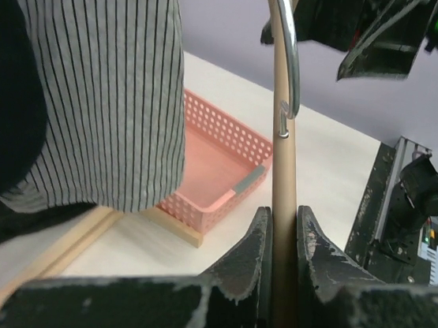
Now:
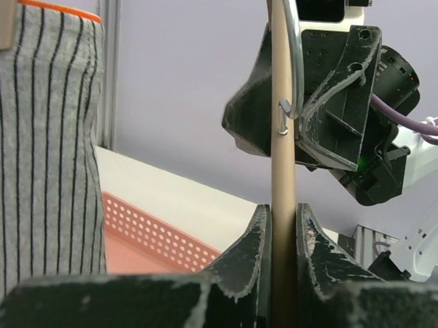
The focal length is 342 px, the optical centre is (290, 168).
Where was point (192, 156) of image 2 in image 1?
[246, 56]
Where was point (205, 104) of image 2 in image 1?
[262, 2]
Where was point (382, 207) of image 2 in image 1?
[428, 121]
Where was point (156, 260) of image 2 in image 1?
[213, 144]
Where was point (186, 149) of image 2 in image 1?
[241, 48]
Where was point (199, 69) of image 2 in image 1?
out of view
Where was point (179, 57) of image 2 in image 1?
out of view
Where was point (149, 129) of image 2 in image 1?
[207, 26]
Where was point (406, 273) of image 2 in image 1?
out of view
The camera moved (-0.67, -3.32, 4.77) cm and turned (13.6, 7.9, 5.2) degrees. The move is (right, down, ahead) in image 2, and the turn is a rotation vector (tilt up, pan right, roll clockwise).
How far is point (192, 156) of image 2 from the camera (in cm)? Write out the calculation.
Match in image 1: (246, 56)
Lens distortion: small
Without the rotation = (246, 56) rotated by (-13.6, -7.9, -5.2) degrees = (194, 145)
Disparity in y = 145 − 156 = -11 px
Pixels from centre = 145 − 168 = -23 px
Depth = (focal length × move down − pixels from centre × move ahead) / disparity = (342 × (-3.32) − (-23) × 4.77) / (-11) = (-1135.44 − (-109.71)) / (-11) = -1025.73 / (-11) = 93.2 cm
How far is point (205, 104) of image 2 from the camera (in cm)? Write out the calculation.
Match in image 1: (262, 2)
Lens distortion: small
Without the rotation = (262, 2) rotated by (-13.6, -7.9, -5.2) degrees = (207, 96)
Disparity in y = 96 − 104 = -8 px, too small to triangulate
Depth by eye ≈ 85.6 cm
